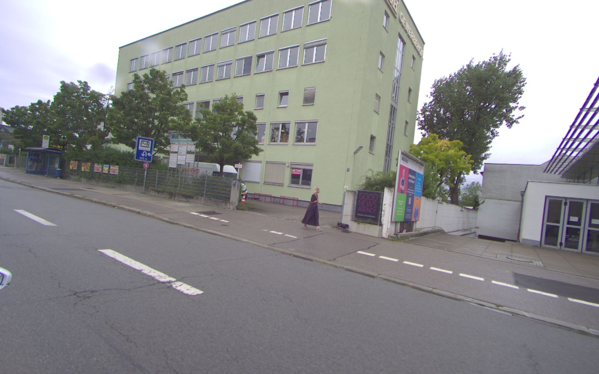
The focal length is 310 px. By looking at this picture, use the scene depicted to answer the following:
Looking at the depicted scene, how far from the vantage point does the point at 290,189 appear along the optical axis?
25987 mm

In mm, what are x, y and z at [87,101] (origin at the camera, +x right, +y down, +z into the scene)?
(-19187, -8099, 27657)

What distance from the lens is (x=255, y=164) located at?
28.7 m

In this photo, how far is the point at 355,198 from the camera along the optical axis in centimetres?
1299

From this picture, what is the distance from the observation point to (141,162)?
2233 cm

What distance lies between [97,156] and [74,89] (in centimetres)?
665

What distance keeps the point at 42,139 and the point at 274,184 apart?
79.1ft

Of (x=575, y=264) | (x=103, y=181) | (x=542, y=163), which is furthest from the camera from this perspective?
(x=542, y=163)

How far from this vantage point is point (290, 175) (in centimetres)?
2626

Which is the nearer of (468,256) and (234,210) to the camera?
(468,256)

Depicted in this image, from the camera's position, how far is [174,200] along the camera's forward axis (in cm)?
1930

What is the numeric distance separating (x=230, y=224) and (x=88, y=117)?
79.1 feet

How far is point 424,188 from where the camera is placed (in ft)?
54.1

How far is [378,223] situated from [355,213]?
1008mm

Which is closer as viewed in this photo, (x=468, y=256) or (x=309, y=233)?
(x=468, y=256)

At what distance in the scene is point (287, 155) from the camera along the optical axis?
2642cm

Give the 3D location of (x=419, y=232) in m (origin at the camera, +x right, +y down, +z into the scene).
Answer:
(5.69, 1.72, 14.79)

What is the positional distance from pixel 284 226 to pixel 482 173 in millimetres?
38614

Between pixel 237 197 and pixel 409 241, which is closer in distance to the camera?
pixel 409 241

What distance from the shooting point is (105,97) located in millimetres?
26575

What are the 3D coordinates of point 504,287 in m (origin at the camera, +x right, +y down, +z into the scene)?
(4.70, 2.05, 7.12)

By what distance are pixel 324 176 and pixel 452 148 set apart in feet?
29.9

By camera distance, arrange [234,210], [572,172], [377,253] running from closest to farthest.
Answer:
[377,253] < [234,210] < [572,172]
